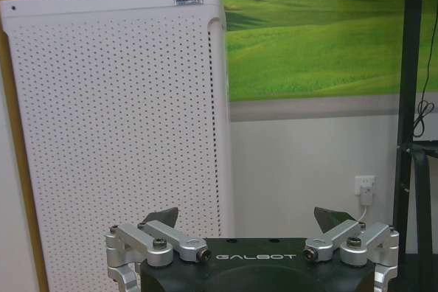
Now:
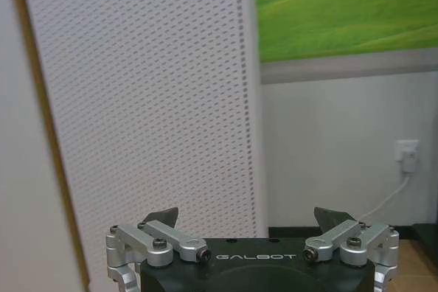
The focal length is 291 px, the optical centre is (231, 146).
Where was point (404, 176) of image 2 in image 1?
[362, 209]
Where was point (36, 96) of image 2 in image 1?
[9, 126]
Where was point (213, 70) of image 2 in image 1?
[185, 109]
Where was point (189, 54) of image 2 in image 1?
[162, 94]
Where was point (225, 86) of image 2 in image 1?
[195, 124]
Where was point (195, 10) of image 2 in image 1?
[169, 57]
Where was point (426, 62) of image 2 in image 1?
[378, 107]
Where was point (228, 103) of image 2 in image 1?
[197, 139]
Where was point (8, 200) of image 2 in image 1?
out of view
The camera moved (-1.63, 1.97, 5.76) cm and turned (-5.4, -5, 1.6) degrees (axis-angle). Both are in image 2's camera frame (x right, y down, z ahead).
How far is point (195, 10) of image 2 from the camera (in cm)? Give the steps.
In image 1: (169, 57)
Lens distortion: small
With the camera's turn undone = (169, 57) rotated by (5.4, 5, -1.6) degrees = (191, 29)
Disparity in y = 29 − 10 = 19 px
Pixels from centre = 29 − 146 = -117 px
Depth = (focal length × move down − pixels from centre × move ahead) ÷ disparity = (291 × 1.97 − (-117) × 5.76) ÷ 19 = (573.27 − (-673.92)) ÷ 19 = 1247.19 ÷ 19 = 65.6 cm
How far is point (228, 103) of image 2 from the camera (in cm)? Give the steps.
In image 1: (197, 139)
Lens distortion: small
With the camera's turn undone = (197, 139) rotated by (5.4, 5, -1.6) degrees = (222, 112)
Disparity in y = 112 − 103 = 9 px, too small to triangulate
Estimated depth ≈ 70.1 cm
